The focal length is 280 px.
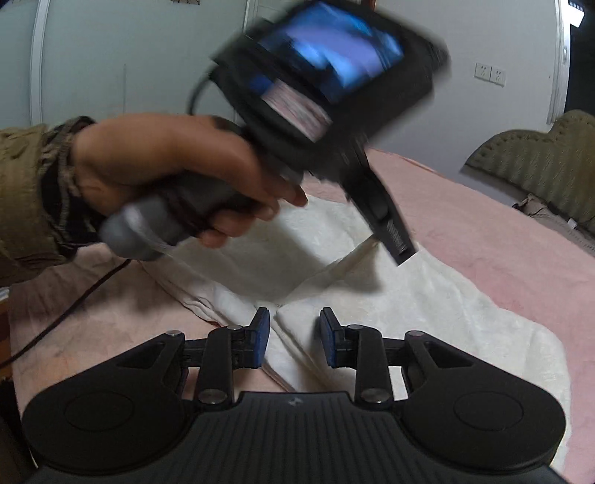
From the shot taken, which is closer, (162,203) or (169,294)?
(162,203)

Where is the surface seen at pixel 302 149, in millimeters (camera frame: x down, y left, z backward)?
(-42, -1, -107)

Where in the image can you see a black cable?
(76, 303)

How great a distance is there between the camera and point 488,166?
3.712ft

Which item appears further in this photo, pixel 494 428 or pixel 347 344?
pixel 347 344

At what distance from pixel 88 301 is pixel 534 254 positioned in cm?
64.2

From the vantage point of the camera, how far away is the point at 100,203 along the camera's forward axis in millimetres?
125

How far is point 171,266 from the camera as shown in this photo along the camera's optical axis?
0.208m

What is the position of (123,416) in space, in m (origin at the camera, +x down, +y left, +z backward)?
(0.034, 0.037, -0.042)

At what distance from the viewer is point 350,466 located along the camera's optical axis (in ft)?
0.119

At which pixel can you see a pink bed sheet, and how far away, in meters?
(502, 238), 0.409 meters

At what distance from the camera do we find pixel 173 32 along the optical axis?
70.3cm

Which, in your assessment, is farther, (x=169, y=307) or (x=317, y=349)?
(x=169, y=307)

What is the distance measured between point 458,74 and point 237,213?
1640 mm

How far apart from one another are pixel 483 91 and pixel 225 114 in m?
1.336

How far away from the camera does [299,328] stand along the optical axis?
15.5cm

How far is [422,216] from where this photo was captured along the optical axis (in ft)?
1.402

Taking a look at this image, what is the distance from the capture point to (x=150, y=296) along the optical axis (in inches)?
7.94

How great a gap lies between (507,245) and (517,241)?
5.8 cm
